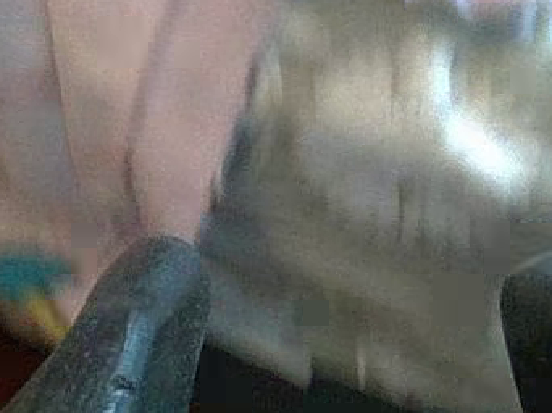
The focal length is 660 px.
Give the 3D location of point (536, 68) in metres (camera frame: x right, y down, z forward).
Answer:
(0.116, -0.061, 0.289)

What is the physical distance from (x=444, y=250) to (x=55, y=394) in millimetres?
249

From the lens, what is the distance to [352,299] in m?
0.34

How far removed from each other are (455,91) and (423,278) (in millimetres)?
88

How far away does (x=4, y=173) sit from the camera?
0.31 m

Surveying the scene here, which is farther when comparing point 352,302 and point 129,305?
point 352,302

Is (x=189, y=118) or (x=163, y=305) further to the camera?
(x=189, y=118)

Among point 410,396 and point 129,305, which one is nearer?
point 129,305

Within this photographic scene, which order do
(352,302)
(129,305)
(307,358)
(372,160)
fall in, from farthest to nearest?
(307,358)
(352,302)
(372,160)
(129,305)

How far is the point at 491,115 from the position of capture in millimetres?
285

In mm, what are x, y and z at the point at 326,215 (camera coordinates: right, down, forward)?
(24, 5, 305)

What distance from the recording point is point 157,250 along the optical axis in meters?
0.10

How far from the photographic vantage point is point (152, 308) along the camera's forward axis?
0.253 ft

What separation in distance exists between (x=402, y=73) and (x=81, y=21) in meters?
0.14

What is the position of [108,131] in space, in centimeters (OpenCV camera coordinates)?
(-7.3, -3.2, 29.1)

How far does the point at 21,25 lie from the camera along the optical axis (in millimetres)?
284

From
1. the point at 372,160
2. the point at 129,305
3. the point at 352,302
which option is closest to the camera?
the point at 129,305

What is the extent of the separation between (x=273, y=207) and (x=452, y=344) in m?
0.12

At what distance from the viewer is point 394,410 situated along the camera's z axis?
1.289 feet

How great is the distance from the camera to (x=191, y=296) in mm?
90

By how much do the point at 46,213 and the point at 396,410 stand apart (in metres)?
0.23

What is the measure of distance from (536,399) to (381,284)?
0.760 feet

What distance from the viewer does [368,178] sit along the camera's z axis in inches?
11.41
